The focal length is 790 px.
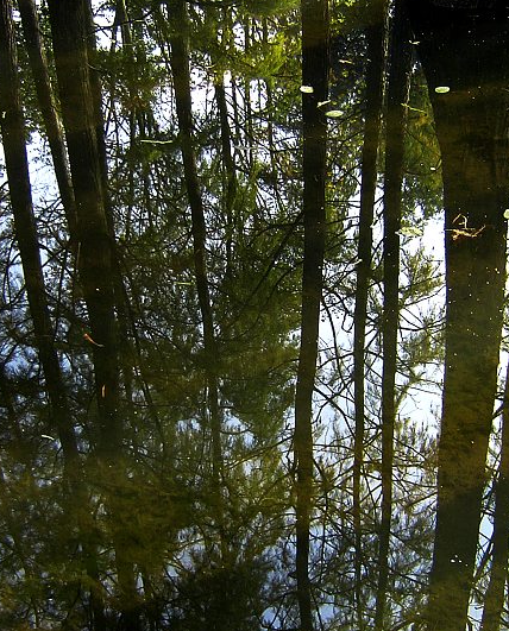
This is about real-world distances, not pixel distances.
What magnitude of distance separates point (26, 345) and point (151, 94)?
1.83m

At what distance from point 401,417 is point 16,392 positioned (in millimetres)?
1125

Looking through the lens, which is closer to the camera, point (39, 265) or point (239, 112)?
point (39, 265)

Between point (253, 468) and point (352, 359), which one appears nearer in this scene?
point (253, 468)

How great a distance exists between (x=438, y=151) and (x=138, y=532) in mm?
2095

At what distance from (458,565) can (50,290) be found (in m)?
1.61

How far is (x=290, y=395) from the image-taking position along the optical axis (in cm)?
228

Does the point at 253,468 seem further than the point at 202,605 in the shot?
Yes

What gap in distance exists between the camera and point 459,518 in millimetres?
1897

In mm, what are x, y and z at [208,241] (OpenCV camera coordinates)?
(-171, -275, 2938)

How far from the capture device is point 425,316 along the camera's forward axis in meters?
2.52

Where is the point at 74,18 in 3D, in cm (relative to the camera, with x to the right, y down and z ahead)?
(-105, -174, 456)

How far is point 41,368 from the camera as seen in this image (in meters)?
2.43

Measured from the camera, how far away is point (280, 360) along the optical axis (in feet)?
7.87

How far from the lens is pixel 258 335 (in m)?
2.50

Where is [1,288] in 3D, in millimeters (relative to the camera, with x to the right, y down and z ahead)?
(-888, -96, 2758)

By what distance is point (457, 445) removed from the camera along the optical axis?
6.82ft

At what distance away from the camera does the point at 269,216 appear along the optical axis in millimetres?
3029

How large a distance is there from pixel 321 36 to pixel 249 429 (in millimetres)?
2832

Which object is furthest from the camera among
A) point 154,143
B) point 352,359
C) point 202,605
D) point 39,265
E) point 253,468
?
point 154,143

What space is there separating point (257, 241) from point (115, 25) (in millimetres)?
2333

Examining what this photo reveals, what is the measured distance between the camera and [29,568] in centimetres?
179

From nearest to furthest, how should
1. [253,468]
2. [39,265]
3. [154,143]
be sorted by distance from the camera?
[253,468], [39,265], [154,143]
